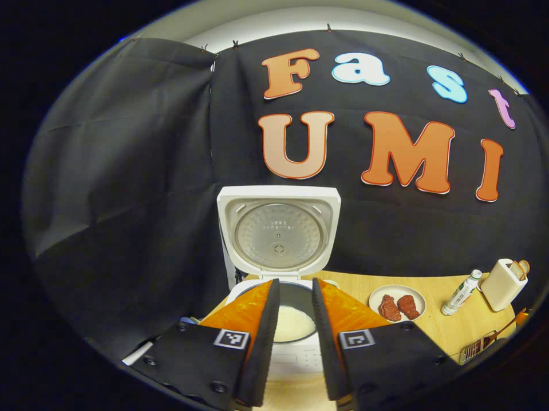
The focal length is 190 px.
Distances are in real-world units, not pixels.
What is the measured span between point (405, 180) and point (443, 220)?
24.6 centimetres

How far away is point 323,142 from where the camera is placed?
0.641m

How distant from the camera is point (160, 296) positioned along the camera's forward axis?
602 mm

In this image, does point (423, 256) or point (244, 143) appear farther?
point (244, 143)

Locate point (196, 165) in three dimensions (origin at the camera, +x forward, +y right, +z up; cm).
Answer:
(83.8, -39.1, 22.6)

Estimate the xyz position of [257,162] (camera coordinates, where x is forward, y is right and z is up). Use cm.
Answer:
(87.7, -8.7, 23.9)

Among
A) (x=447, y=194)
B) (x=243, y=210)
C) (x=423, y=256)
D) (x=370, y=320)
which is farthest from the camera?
(x=423, y=256)

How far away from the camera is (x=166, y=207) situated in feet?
2.262

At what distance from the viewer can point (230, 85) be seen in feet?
2.560

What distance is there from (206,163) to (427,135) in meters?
1.006

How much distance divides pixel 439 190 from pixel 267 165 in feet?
2.423

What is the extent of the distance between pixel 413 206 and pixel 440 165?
0.672 ft

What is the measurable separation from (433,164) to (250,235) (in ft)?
2.106

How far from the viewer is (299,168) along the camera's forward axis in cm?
72.8

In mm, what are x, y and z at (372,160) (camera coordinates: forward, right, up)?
(558, 338, 184)

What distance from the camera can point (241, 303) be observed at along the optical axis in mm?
108

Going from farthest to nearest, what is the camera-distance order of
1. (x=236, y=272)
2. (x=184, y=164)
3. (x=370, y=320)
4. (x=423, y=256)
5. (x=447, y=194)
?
(x=236, y=272), (x=184, y=164), (x=423, y=256), (x=447, y=194), (x=370, y=320)

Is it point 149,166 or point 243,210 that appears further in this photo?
point 149,166

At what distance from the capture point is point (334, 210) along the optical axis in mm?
325

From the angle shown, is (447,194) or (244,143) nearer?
(447,194)

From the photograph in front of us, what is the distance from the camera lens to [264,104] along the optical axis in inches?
29.06

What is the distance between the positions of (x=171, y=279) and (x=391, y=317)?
0.874m

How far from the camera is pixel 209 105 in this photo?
2.766 ft
